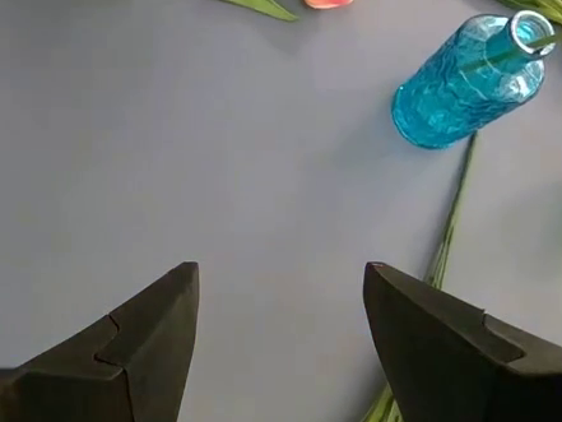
1. At what distance from the camera does the spot at (x=36, y=225) appear? Give it in centimetres.
26.5
2. At what distance from the camera does the spot at (x=8, y=110) appear? Give it in centimetres.
27.5
3. At what distance from the camera does the spot at (x=488, y=157) appear? Give it in centimetres.
34.6
4. At what distance from the camera does the spot at (x=330, y=239) appear? Give it in centimetres.
30.5
5. At what distance from the camera does the spot at (x=356, y=250) appear? Give it in centimetres.
30.7
